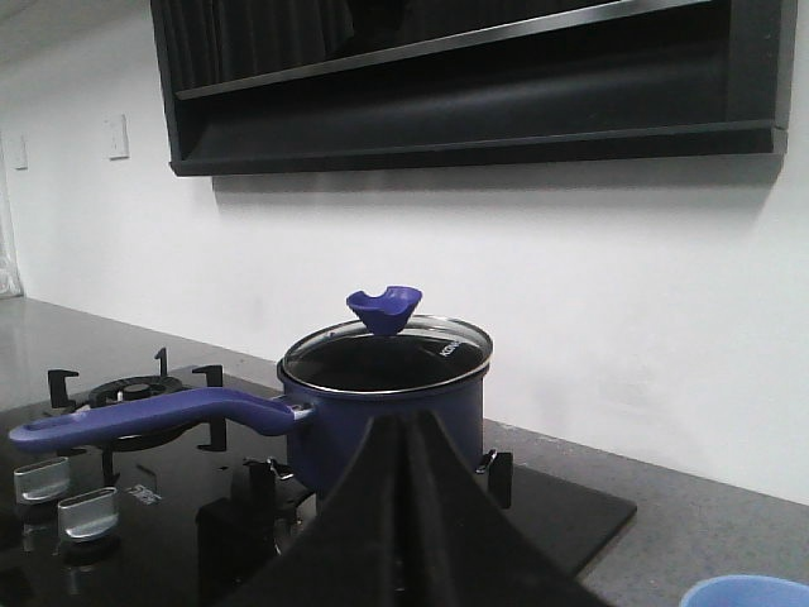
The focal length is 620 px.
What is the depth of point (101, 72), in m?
1.28
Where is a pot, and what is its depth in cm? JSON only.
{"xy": [330, 382], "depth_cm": 44.2}
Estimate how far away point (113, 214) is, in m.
1.34
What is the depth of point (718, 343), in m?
0.58
